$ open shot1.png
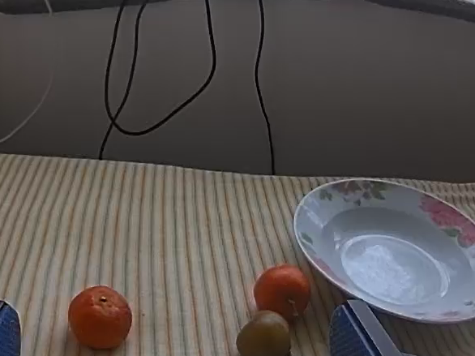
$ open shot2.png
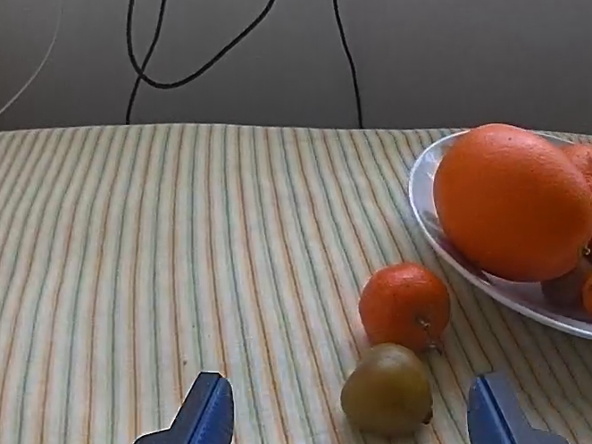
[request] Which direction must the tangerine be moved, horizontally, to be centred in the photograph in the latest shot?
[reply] left
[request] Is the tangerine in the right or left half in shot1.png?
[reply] left
